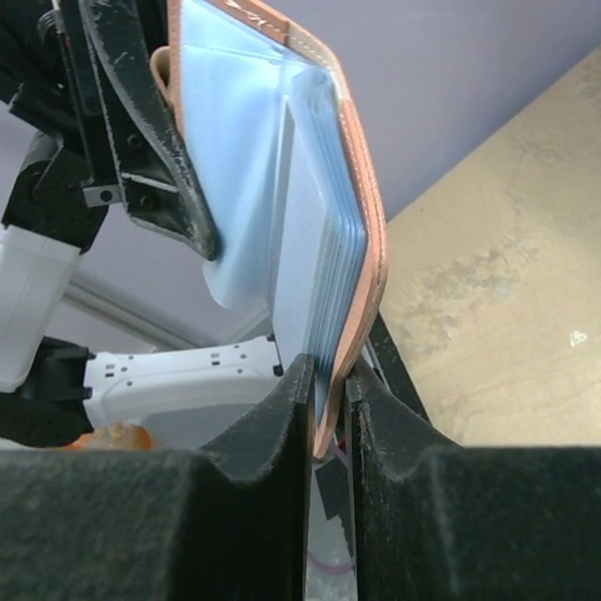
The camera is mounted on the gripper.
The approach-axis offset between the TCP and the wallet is 6.9 cm.
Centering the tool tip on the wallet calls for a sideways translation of 2.3 cm to the left.
